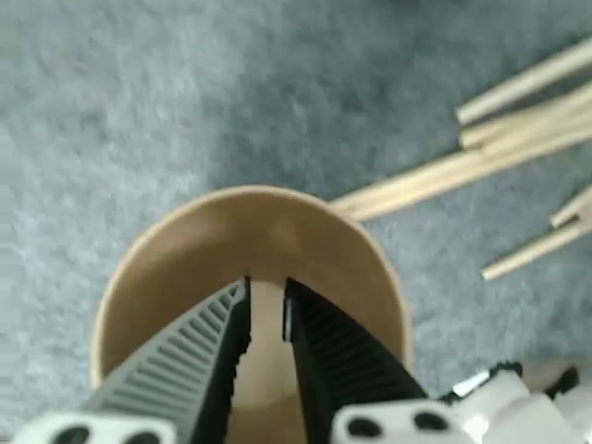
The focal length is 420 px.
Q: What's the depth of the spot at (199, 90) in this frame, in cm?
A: About 14.7 cm from the camera.
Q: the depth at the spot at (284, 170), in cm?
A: About 16.8 cm from the camera.
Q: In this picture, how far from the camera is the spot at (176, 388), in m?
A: 0.083 m from the camera.
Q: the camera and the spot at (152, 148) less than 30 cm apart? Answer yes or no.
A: Yes
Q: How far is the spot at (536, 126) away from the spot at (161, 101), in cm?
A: 14.2 cm or so.
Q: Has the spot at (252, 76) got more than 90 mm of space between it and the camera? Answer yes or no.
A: Yes
